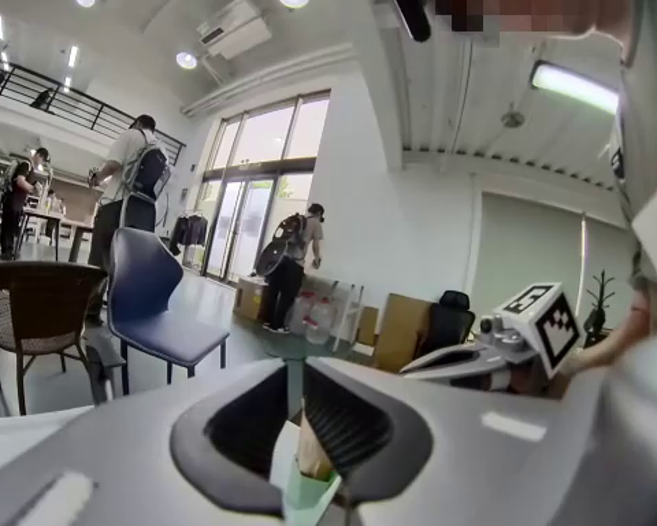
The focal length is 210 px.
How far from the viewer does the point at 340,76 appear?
311.5 cm

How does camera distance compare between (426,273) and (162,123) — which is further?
(162,123)

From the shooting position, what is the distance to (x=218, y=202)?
3900 mm

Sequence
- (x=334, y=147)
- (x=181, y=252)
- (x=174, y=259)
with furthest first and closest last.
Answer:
(x=181, y=252) → (x=334, y=147) → (x=174, y=259)

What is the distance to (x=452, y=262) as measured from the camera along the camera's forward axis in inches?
94.03

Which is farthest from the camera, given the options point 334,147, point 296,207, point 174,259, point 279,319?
point 296,207

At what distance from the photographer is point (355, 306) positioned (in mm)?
2412

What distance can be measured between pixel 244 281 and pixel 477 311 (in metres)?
2.882

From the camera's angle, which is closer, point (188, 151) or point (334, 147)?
point (334, 147)

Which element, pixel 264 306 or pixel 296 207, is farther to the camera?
pixel 296 207

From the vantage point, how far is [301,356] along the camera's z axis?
181.4cm

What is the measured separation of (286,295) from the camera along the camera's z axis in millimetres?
2306

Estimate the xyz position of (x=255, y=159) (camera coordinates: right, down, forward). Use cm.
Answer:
(-145.3, -215.6, 380.7)

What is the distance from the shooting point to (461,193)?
2.409 meters

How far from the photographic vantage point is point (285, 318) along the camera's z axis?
2.367 metres

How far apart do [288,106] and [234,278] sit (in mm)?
3811

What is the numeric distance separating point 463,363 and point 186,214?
4873 mm

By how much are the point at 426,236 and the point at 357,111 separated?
2.234 meters

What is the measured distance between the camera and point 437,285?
242.0 centimetres

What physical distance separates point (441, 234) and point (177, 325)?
2.740 meters

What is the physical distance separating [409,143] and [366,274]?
1.780 meters

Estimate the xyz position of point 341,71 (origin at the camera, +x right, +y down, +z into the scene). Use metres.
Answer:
(0.394, -3.613, 3.133)

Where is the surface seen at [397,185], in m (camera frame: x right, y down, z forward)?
(0.936, -1.017, 2.657)
